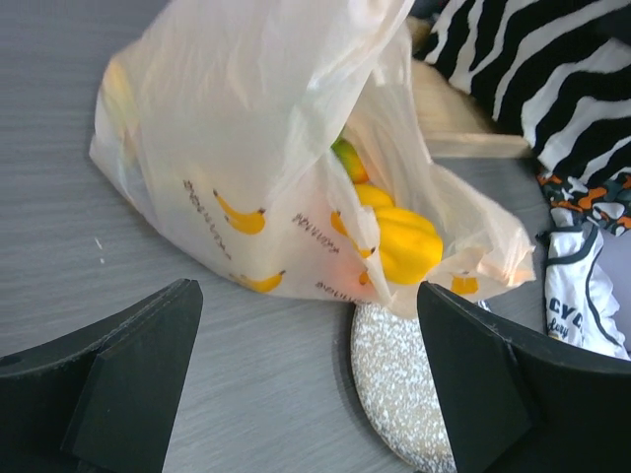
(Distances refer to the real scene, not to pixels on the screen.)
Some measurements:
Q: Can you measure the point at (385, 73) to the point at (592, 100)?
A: about 0.464 meters
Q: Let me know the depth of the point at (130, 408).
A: about 0.092 meters
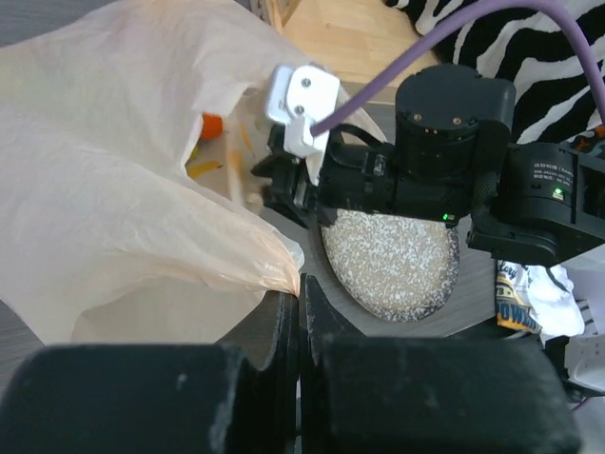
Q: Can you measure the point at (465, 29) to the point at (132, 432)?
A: about 0.814 meters
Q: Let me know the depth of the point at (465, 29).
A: about 0.679 meters
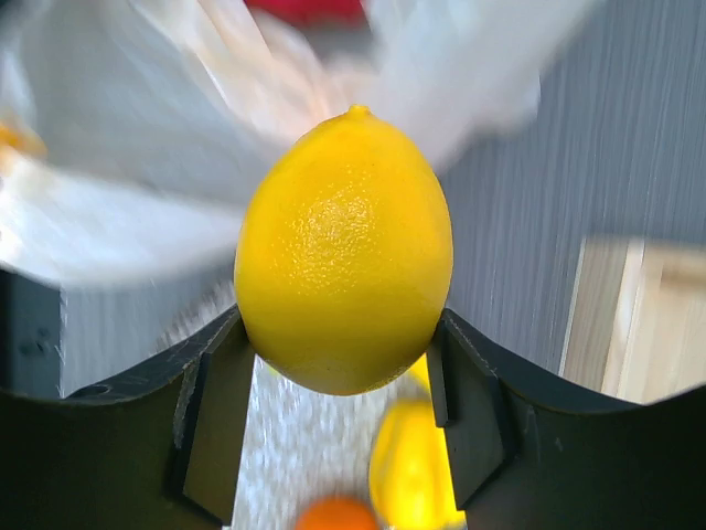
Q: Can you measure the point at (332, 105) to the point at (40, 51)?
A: about 0.188 meters
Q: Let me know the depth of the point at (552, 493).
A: about 0.065 meters
